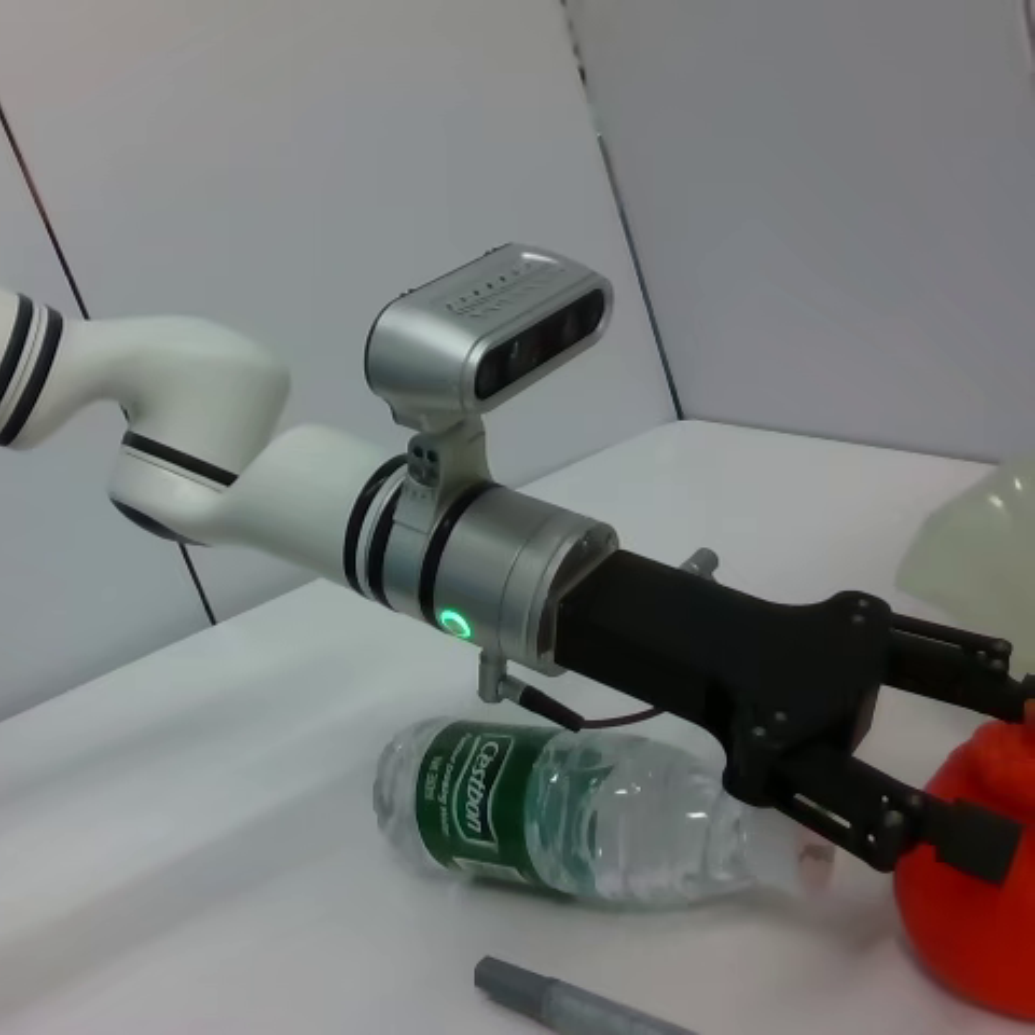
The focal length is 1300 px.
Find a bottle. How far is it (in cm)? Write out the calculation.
Pixel: (596, 813)
Edge pixels: (592, 900), (616, 732)
Size in the image = √((616 - 592)² + (900 - 732)²) = 170 px
Actual size ≈ 6.0 cm
Distance from the camera = focal length × actual size / size in the image = 1300 × 6.0 / 170 = 45.9 cm
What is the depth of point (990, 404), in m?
0.725
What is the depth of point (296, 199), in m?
0.925
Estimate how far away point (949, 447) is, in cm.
77.0
